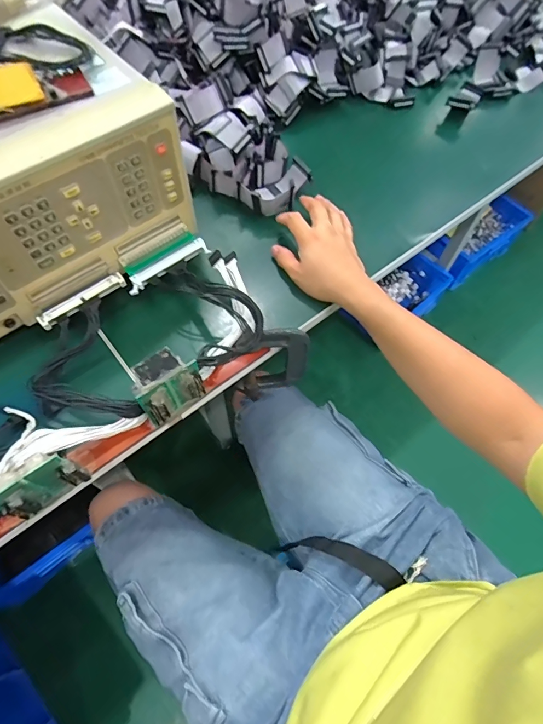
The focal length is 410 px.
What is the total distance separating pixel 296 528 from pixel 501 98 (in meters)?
0.836

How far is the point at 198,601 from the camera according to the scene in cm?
48.8

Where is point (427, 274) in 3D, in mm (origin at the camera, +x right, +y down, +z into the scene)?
(521, -291, 1354)

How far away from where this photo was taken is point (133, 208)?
1.476 ft

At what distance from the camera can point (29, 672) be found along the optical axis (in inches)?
35.75

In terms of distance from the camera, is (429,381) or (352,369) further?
(352,369)

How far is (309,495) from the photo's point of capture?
558 millimetres

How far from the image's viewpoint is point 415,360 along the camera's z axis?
46.6cm

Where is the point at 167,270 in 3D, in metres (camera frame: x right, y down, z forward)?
(-0.125, -0.110, 0.485)

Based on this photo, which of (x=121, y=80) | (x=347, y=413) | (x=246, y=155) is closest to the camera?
(x=121, y=80)

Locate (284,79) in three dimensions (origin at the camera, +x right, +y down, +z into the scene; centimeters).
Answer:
(2.0, -44.8, 64.4)

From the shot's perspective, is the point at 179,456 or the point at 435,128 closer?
the point at 435,128

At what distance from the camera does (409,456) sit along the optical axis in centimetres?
127.4

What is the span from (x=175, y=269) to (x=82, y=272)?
0.341 ft

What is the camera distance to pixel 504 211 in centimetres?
141.6

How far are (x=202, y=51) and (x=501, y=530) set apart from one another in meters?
1.321

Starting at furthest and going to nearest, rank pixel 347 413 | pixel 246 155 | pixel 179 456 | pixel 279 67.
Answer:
pixel 347 413, pixel 179 456, pixel 279 67, pixel 246 155

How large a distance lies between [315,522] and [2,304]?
1.492 ft

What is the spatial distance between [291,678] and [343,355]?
0.968m

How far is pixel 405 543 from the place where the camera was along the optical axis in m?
0.485

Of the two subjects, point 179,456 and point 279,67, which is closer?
point 279,67

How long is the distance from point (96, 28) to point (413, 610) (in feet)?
2.994

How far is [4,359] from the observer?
45.3 centimetres
